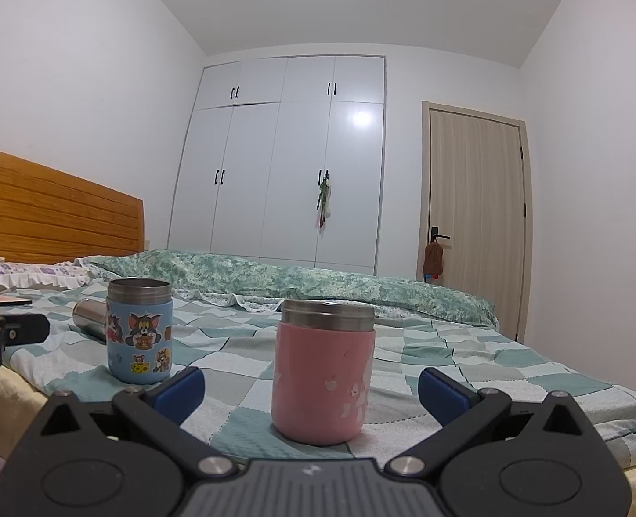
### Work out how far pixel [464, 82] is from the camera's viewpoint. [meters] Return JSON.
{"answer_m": 2.39}

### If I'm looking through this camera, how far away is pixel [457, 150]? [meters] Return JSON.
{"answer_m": 2.35}

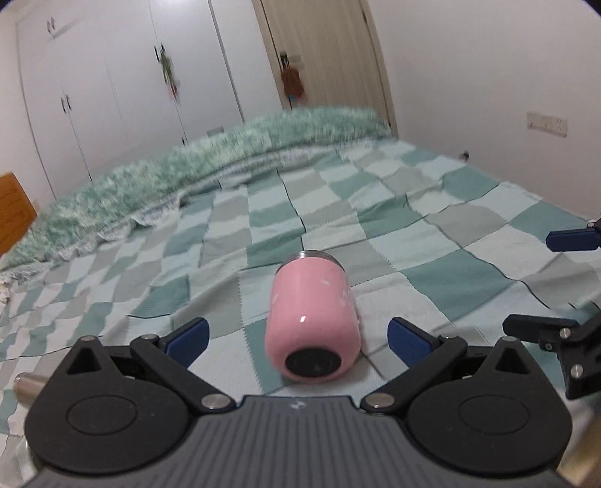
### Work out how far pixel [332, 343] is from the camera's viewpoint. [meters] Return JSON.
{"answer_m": 0.21}

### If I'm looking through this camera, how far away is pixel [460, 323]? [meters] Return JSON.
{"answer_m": 0.24}

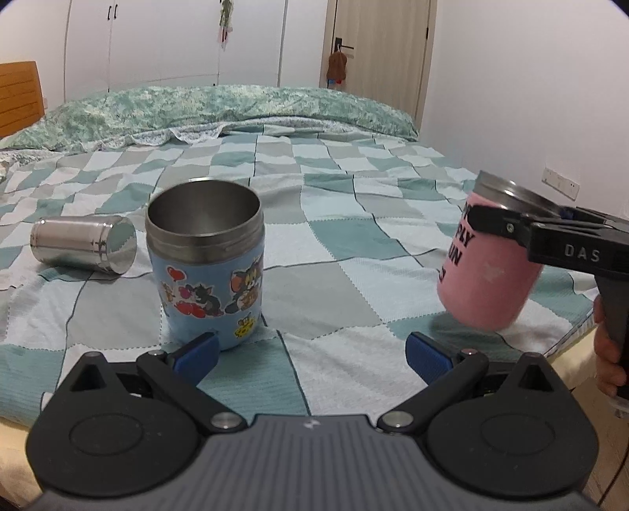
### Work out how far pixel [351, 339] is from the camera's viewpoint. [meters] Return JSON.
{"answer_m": 0.24}

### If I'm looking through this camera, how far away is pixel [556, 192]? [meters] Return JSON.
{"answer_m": 1.17}

